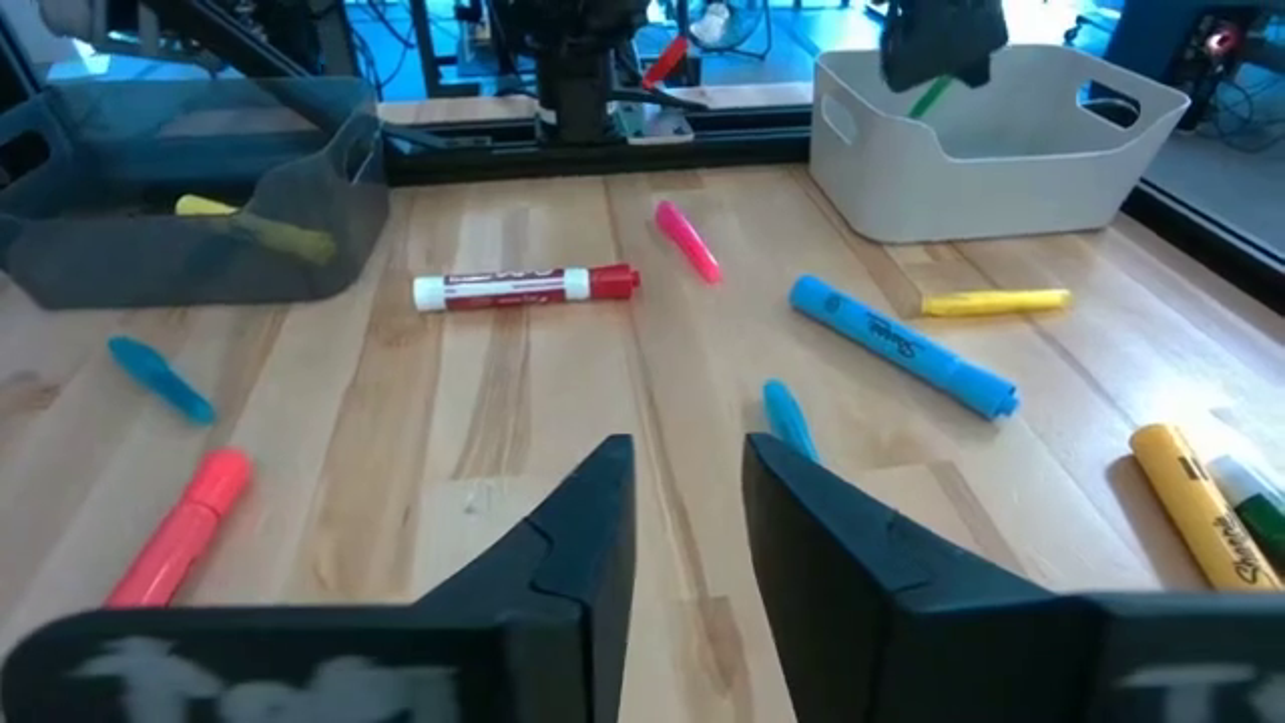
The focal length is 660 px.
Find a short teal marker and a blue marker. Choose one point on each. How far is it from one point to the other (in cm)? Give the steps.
Short teal marker: at (788, 418), depth: about 28.1 cm
Blue marker: at (900, 346), depth: about 31.3 cm
Gap in the image plane: about 6.9 cm
Depth gap = 31.3 - 28.1 = 3.2 cm
Total distance = sqrt(gap in the image plane^2 + depth gap^2) = sqrt(6.9^2 + 3.2^2) = 7.6 cm
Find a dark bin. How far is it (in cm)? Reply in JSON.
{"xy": [201, 229], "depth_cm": 33.0}
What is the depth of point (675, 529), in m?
0.250
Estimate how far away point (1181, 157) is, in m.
2.519
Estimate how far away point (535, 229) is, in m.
0.427
